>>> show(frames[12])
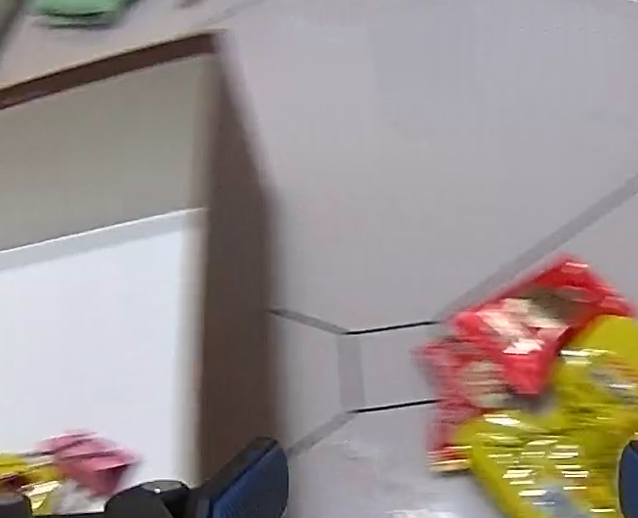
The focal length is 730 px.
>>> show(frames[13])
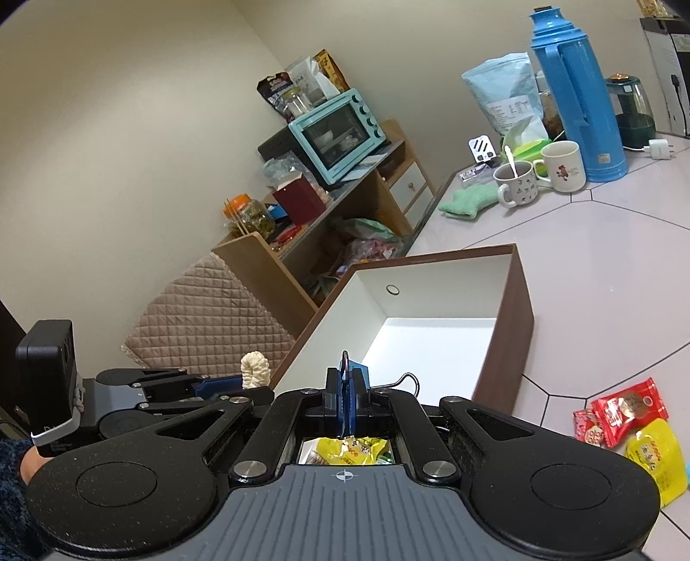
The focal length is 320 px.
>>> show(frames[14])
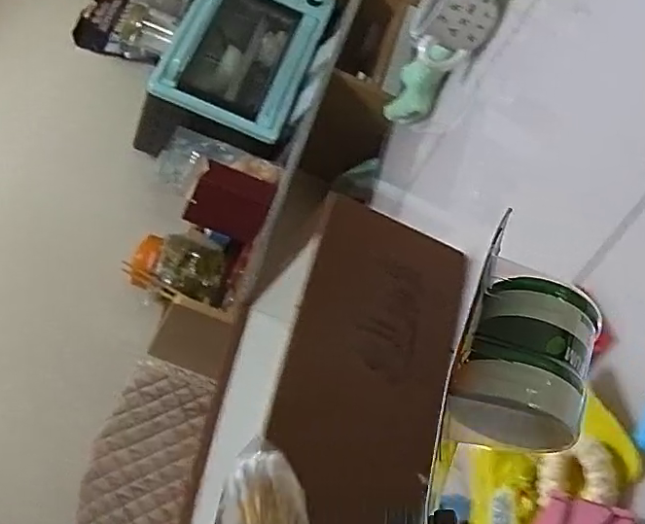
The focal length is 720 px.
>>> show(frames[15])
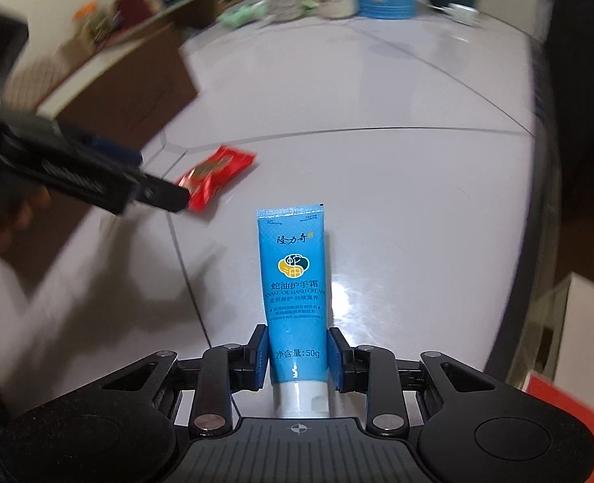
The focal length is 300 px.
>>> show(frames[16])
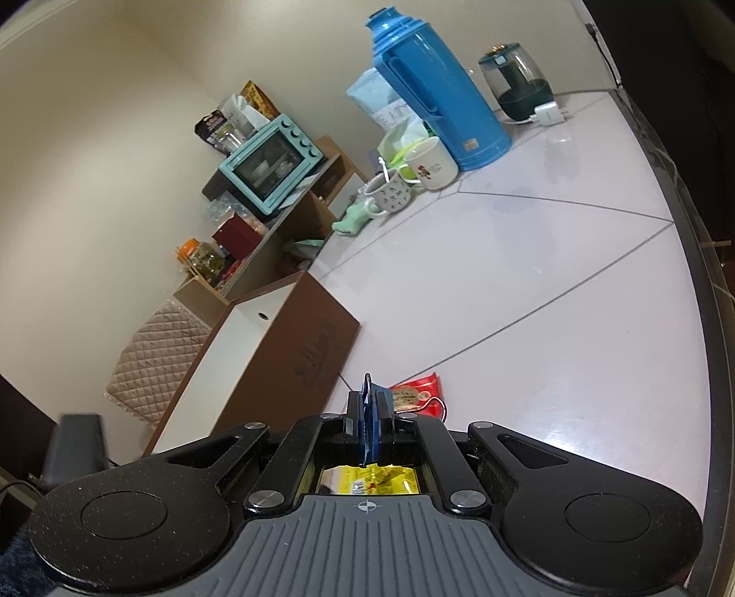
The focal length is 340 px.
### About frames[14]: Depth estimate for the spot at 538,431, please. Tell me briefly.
Its depth is about 6.2 inches.

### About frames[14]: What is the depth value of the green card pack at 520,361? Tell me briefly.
5.9 inches or so.

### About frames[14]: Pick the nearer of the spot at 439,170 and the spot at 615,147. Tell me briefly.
The spot at 615,147, it seems.

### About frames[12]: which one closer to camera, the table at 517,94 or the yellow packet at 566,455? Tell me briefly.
Looks like the yellow packet.

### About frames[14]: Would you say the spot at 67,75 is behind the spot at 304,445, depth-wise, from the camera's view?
yes

